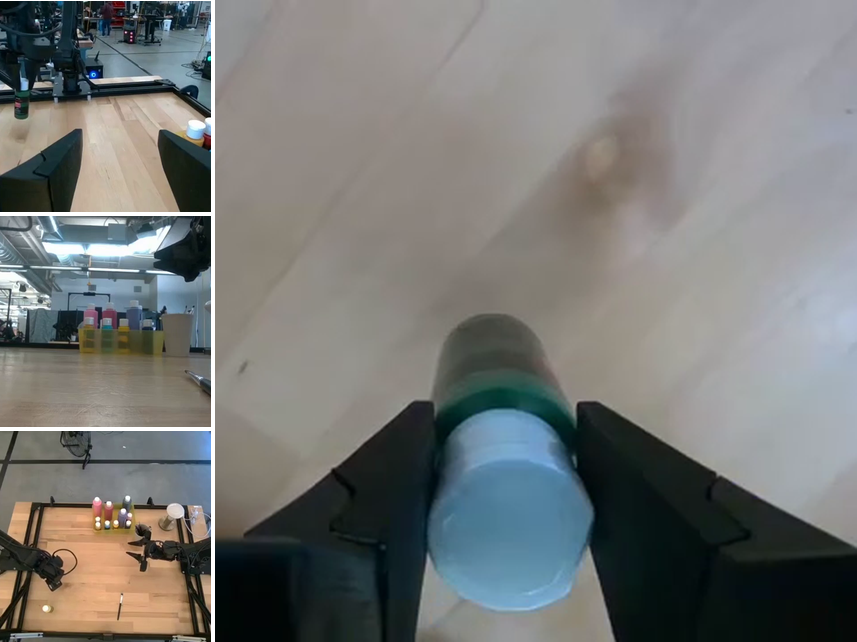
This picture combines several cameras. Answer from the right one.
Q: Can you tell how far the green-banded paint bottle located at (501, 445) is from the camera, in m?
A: Close to 0.091 meters.
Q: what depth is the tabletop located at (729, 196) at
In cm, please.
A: Close to 21.3 centimeters.
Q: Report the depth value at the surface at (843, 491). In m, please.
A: Roughly 0.277 meters from the viewpoint.
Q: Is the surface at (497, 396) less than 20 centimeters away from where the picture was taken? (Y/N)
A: Y
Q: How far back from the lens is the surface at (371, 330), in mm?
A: Depth: 195 millimeters.
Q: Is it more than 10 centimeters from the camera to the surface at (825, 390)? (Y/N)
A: Y
